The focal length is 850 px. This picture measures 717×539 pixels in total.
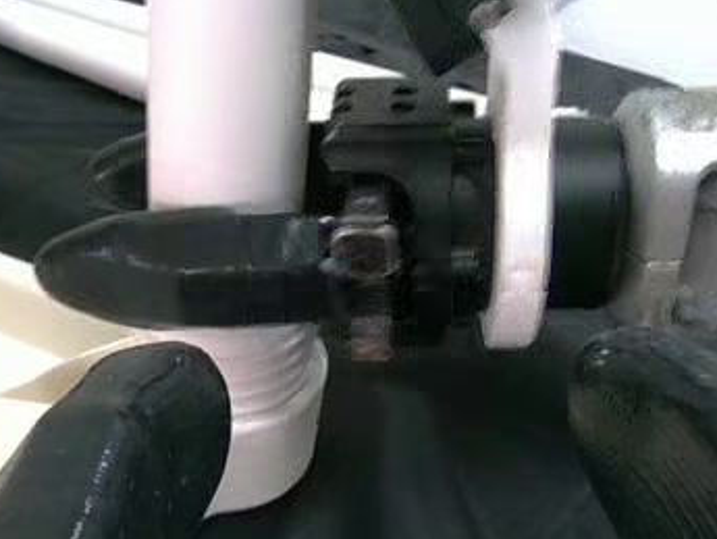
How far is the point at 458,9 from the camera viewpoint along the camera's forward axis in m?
0.175

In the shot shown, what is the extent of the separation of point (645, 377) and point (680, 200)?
0.367 feet

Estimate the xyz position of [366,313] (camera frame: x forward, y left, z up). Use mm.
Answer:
(179, -2, -9)

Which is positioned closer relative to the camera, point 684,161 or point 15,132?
point 684,161

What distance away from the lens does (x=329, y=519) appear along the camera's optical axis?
9.50 inches

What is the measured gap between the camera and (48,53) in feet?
1.560

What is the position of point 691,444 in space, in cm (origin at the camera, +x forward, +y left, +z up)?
(7.3, -2.8, -1.5)

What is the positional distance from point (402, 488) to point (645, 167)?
0.119m

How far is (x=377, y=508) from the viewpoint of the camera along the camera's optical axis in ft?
0.807

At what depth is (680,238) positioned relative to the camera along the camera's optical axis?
0.190 metres

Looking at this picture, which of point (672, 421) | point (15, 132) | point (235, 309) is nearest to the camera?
point (672, 421)

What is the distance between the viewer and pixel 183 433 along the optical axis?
8.3cm

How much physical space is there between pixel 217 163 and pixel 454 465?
0.430 feet

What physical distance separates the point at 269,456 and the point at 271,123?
0.294ft

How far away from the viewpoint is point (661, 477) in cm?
7.7

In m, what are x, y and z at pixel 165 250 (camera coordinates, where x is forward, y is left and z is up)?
(0.170, 0.039, 0.004)

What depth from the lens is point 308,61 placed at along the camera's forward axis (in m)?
0.183

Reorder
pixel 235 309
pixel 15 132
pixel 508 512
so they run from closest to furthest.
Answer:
1. pixel 235 309
2. pixel 508 512
3. pixel 15 132

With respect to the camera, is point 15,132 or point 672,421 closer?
point 672,421

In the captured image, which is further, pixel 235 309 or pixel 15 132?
pixel 15 132

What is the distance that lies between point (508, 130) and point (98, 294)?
95 mm

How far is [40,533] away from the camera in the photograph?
6.0 cm

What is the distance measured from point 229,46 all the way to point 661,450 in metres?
0.126
